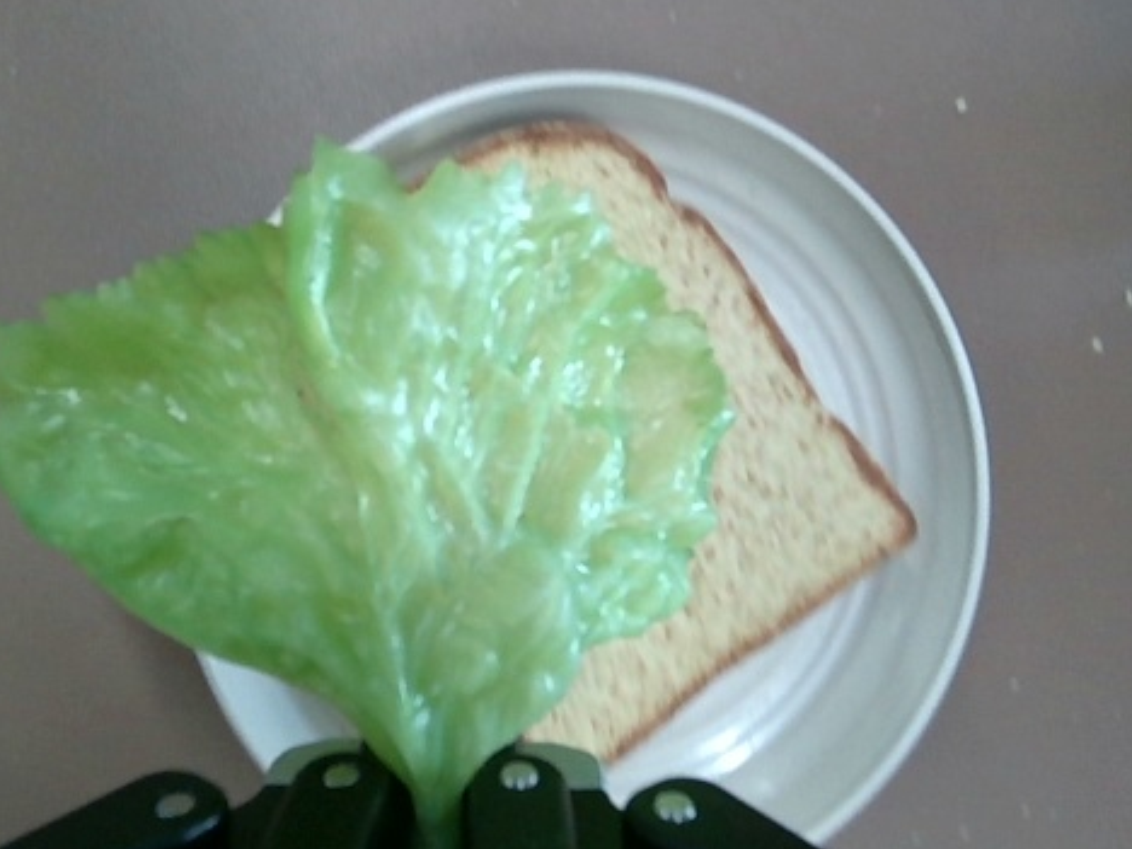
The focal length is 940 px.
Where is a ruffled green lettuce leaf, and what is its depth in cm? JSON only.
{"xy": [373, 463], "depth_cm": 11.7}
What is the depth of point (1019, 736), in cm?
26.3
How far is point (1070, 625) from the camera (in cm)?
26.9
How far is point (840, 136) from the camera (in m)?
0.27
